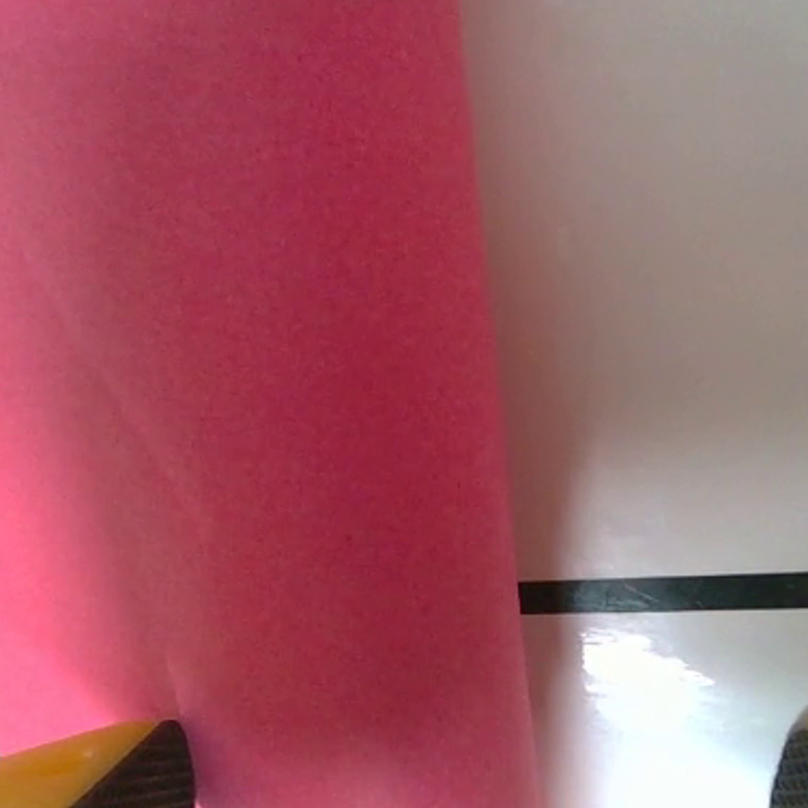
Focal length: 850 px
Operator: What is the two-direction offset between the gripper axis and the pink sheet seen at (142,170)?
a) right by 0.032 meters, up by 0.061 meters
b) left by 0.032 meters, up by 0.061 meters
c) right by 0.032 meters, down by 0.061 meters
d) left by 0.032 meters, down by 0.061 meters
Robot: b
